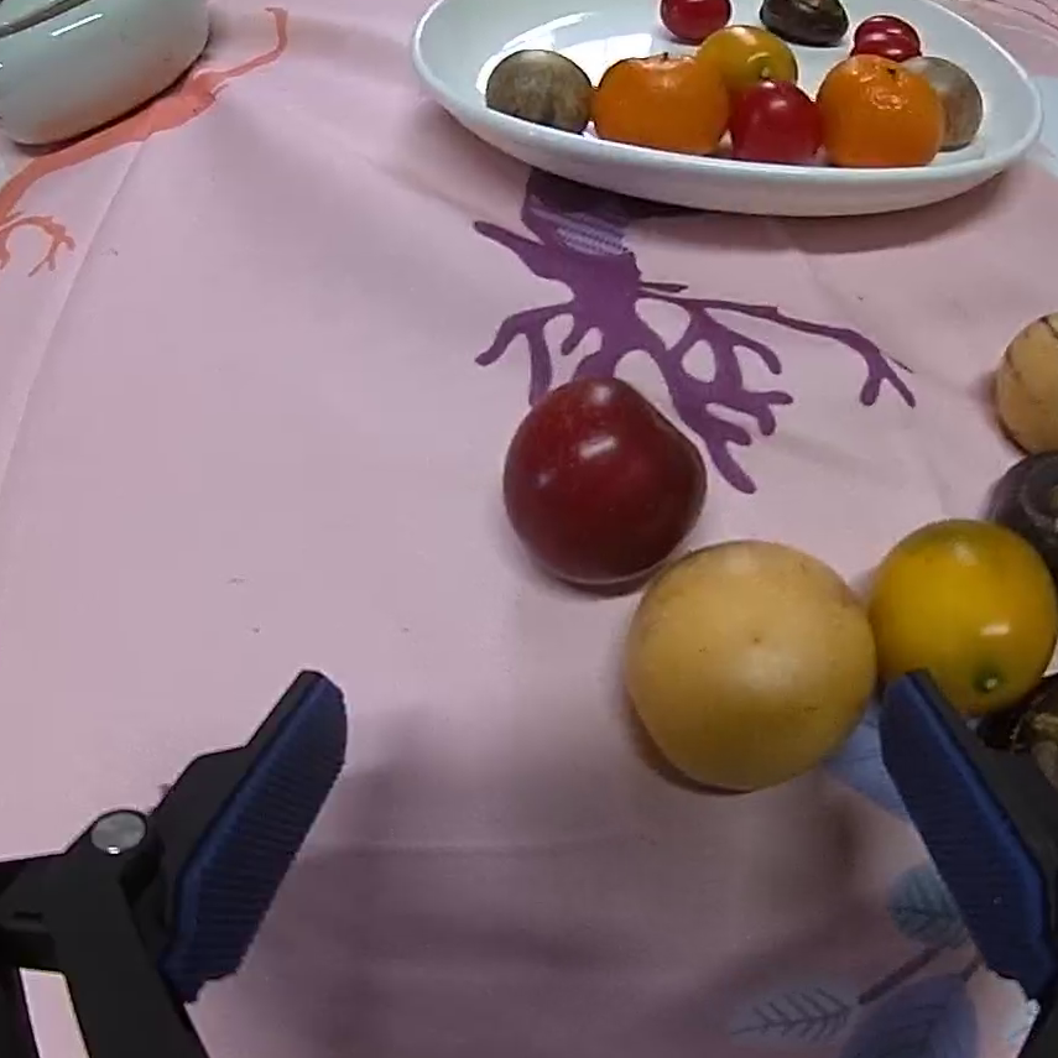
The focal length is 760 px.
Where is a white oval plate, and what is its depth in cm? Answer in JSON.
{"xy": [490, 6], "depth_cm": 29.7}
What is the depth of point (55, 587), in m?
0.151
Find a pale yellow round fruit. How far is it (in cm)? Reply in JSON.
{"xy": [751, 665], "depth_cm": 12.0}
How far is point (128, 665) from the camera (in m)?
0.143
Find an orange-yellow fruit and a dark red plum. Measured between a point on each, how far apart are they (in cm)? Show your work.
Orange-yellow fruit: pixel (963, 610), depth ≈ 12.0 cm
Dark red plum: pixel (604, 474), depth ≈ 13.9 cm
Difference across the image ≈ 6.6 cm
Depth difference = 13.9 - 12.0 = 1.9 cm
Straight-line distance = √(difference across the image² + depth difference²) = √(6.6² + 1.9²) = 6.9 cm
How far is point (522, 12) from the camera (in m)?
0.307
